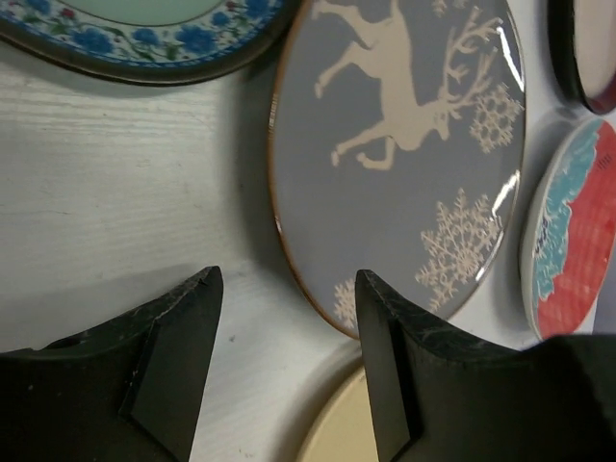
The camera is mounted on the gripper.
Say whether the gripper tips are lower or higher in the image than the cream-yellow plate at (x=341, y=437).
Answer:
Higher
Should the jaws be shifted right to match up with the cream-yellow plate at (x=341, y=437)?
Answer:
Yep
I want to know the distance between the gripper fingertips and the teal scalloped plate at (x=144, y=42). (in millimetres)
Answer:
approx 96 mm
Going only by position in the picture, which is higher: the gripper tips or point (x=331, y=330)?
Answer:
The gripper tips
